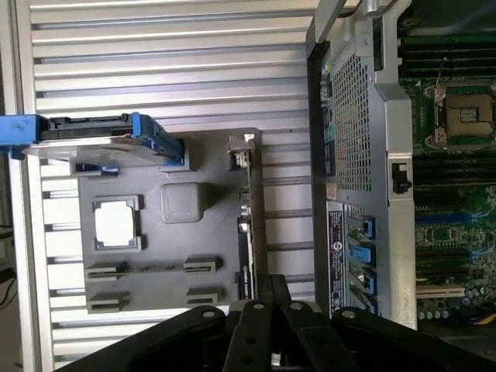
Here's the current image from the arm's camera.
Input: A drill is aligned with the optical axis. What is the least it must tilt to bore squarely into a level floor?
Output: 0°.
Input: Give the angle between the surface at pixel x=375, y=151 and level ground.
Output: 89°.
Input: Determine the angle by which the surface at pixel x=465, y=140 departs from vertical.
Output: 88°.
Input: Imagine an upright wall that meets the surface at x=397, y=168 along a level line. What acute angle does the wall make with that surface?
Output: 88°.
